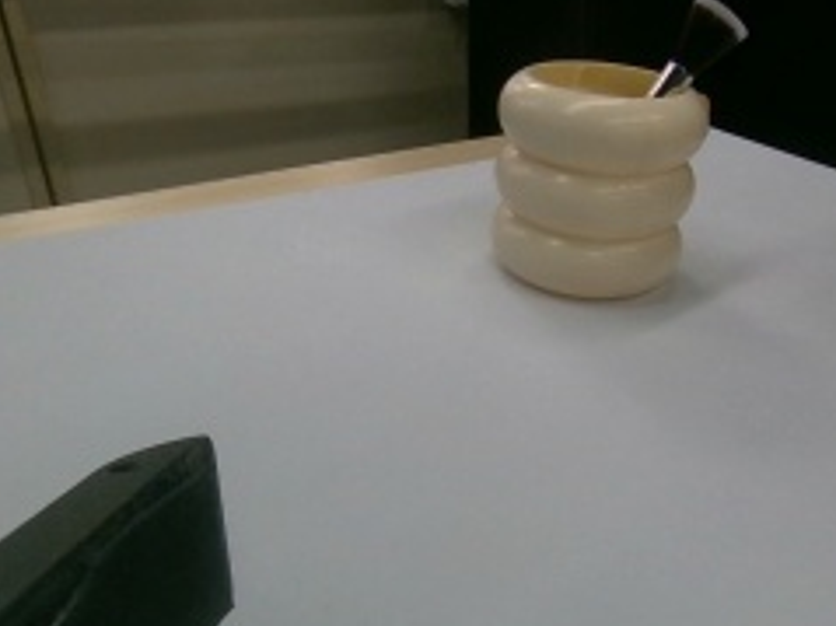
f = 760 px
### Where along the depth axis is the cup, counting from the camera (inches)?
13.9 in

### will need to grip the cup, how wide is it
Use inches.
3.8 in

